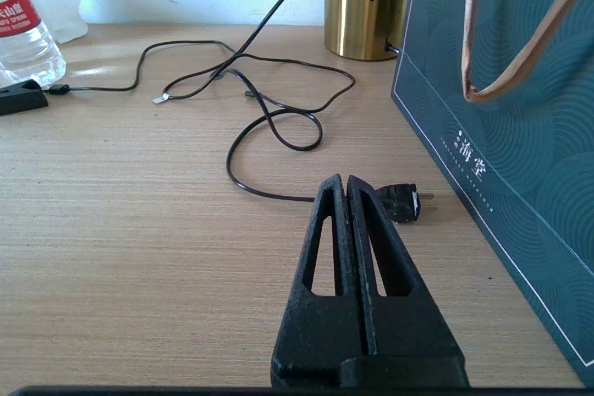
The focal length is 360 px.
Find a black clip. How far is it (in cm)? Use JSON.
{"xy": [18, 98], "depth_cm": 38.3}
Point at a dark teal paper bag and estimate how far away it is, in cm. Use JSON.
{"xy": [549, 153], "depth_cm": 20.0}
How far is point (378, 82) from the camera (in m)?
0.430
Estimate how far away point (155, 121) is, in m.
0.381
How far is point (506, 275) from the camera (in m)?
0.256
